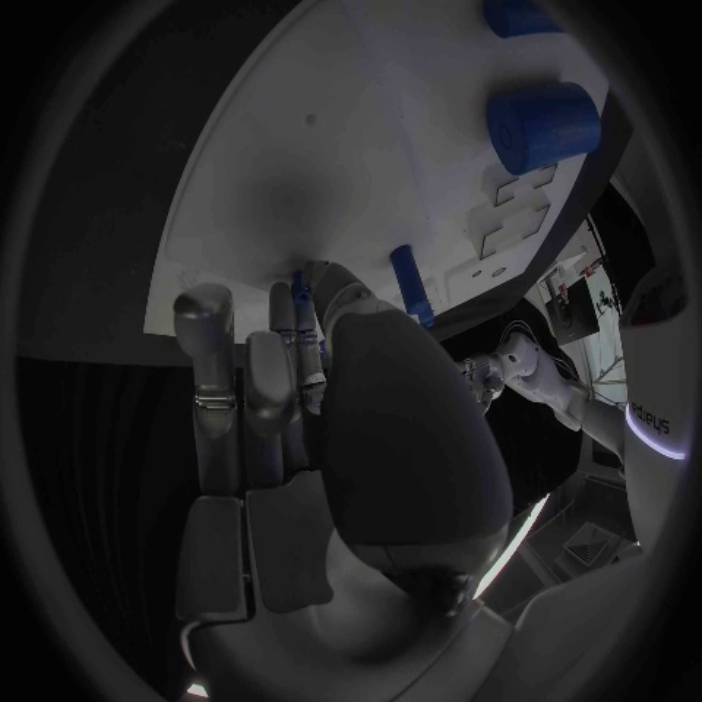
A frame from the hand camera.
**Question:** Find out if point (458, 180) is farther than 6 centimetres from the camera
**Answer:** Yes.

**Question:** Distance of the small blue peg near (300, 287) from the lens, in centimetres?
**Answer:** Roughly 11.5 centimetres.

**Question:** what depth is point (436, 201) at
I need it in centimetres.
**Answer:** The camera is 10.4 centimetres from point (436, 201).

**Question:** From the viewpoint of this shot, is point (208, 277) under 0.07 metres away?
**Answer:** No.

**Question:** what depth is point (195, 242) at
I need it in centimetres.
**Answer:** Estimated at 6.2 centimetres.

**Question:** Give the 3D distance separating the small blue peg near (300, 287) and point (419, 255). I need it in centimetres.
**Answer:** Somewhere around 8.7 centimetres.

